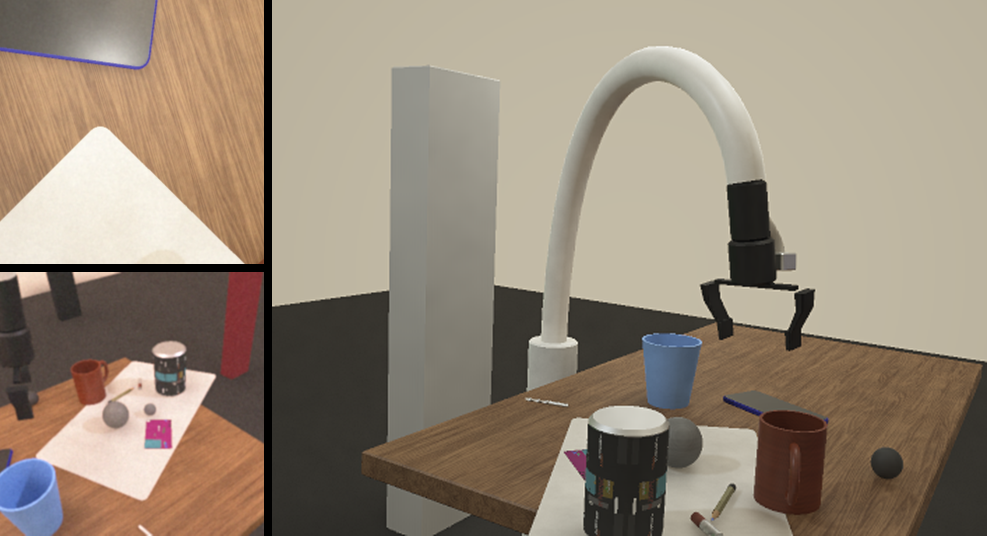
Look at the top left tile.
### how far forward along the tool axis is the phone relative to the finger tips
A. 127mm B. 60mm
A.

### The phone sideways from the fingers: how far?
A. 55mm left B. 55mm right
A.

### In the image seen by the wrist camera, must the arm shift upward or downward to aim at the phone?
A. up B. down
A.

